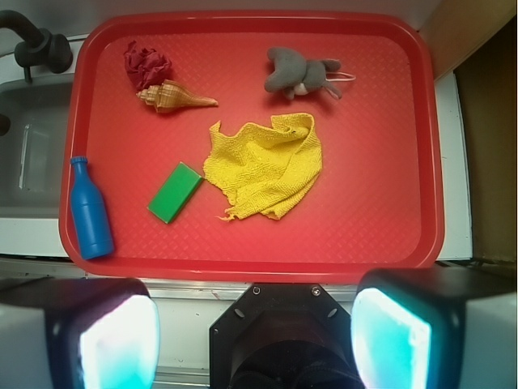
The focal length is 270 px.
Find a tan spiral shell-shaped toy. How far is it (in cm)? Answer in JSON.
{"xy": [170, 96], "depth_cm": 28.5}
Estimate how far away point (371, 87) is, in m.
0.300
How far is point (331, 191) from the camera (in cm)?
29.0
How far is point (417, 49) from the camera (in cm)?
29.1
